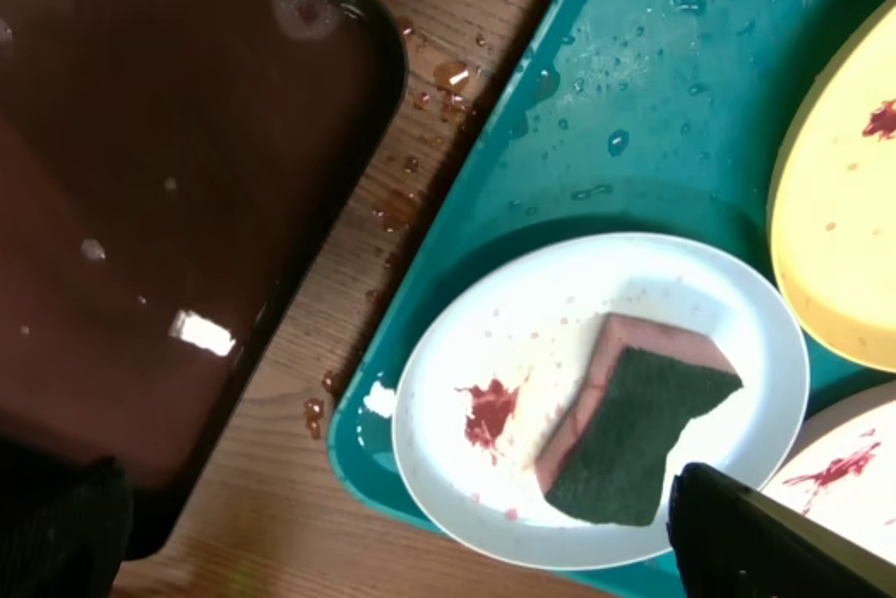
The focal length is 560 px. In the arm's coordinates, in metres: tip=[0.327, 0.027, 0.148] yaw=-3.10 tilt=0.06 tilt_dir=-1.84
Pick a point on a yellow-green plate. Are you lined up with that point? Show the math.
Yellow-green plate: at (857, 220)
Spot straight below the gripper: (393, 227)
Gap right in the picture ≈ 0.192 m
Gap up in the picture ≈ 0.008 m
Picture right, in the arm's axes = (cos(yaw), sin(yaw)) = (cos(-3.10), sin(-3.10)) = (-0.999, -0.042)
Picture up, in the arm's axes = (-sin(yaw), cos(yaw)) = (0.042, -0.999)
Move = gap right × picture right + gap up × picture up = 0.192 × (-0.999, -0.042) + 0.008 × (0.042, -0.999) = (-0.191, -0.016) m
Target = tip + move = (0.327, 0.027) + (-0.191, -0.016) = (0.136, 0.011) m
Distance to move = √((-0.191)² + (-0.016)²) = 0.192 m
Lined up (within 0.02 m)? 0.192 ≥ 0.02, so no
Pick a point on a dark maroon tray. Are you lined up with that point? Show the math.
Dark maroon tray: at (119, 134)
Spot straight below the gripper: (393, 227)
Gap right in the picture ≈ -0.109 m
Gap up in the picture ≈ 0.040 m
Picture right, in the arm's axes = (cos(yaw), sin(yaw)) = (cos(-3.10), sin(-3.10)) = (-0.999, -0.042)
Picture up, in the arm's axes = (-sin(yaw), cos(yaw)) = (0.042, -0.999)
Move = gap right × picture right + gap up × picture up = -0.109 × (-0.999, -0.042) + 0.040 × (0.042, -0.999) = (0.111, -0.035) m
Target = tip + move = (0.327, 0.027) + (0.111, -0.035) = (0.438, -0.008) m
Distance to move = √(0.111² + (-0.035)²) = 0.116 m
Lined up (within 0.02 m)? 0.116 ≥ 0.02, so no
